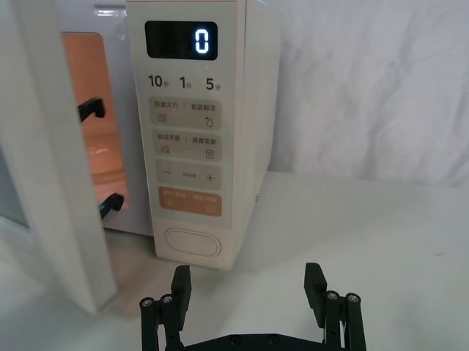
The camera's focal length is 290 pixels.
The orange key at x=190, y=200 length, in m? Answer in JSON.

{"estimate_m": 0.058}

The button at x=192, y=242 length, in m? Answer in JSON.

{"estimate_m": 0.055}

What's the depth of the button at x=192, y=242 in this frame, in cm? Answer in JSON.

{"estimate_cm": 27.5}

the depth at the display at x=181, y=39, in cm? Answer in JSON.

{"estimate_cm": 19.6}

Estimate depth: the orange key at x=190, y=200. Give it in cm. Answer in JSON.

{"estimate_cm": 25.4}

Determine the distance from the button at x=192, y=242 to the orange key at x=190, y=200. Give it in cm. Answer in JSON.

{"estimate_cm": 4.7}

